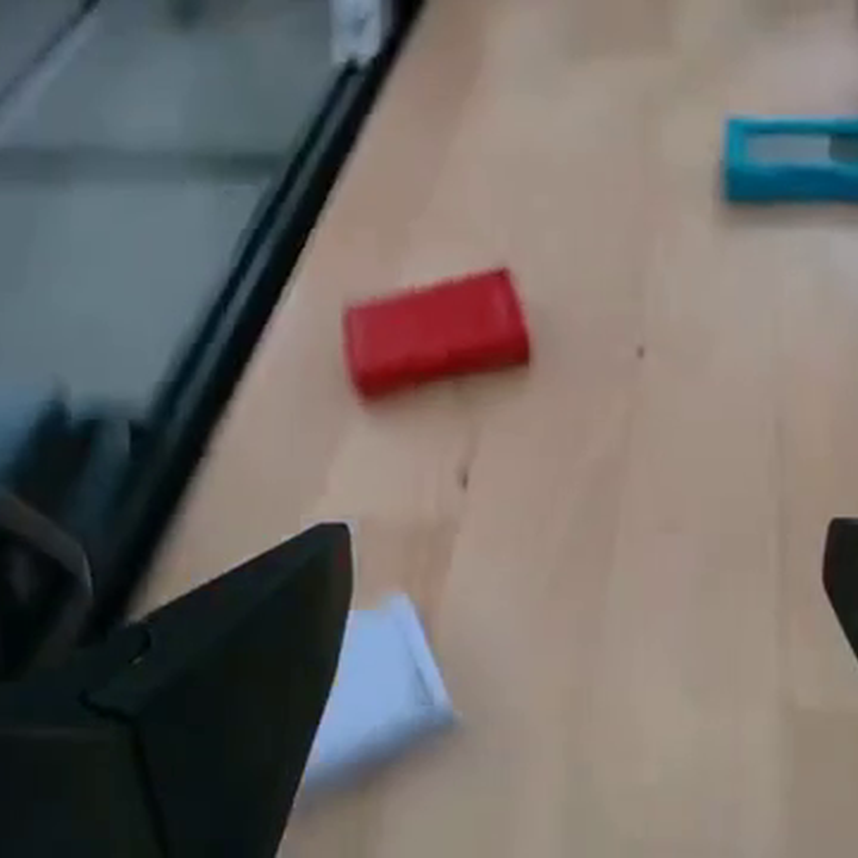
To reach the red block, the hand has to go left.
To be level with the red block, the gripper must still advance 16.1 cm.
